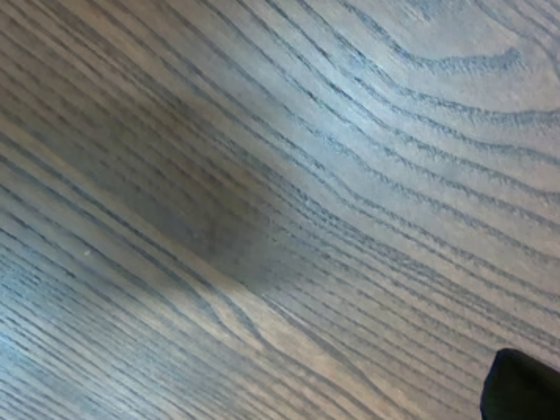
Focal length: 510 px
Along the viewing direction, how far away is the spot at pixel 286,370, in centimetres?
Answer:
20.4 centimetres.
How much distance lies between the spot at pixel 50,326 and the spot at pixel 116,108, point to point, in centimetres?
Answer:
8.6 centimetres.
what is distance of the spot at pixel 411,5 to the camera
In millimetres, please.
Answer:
173 millimetres.
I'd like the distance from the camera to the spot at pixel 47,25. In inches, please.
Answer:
6.1 inches.
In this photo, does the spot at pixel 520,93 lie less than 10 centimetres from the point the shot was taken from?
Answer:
No.
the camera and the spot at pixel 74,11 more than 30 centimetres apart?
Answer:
No.
